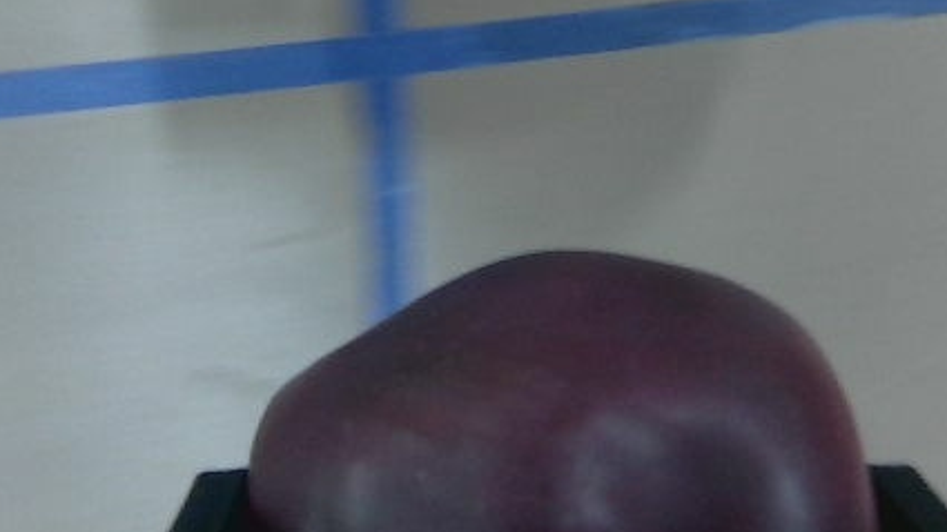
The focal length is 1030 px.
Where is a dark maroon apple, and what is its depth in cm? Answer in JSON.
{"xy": [584, 452], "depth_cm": 12.4}
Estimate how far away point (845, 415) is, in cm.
14.7
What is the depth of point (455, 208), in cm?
23.8
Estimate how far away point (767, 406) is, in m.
0.132
